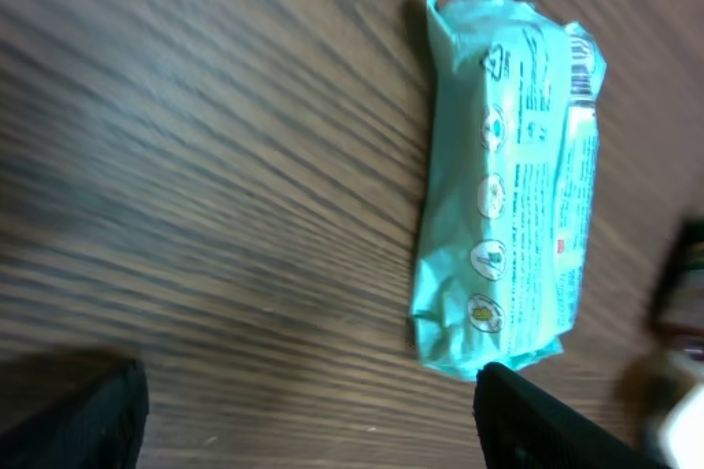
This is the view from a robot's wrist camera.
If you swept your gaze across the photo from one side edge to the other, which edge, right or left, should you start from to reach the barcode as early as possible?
right
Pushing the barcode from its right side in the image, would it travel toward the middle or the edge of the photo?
the middle
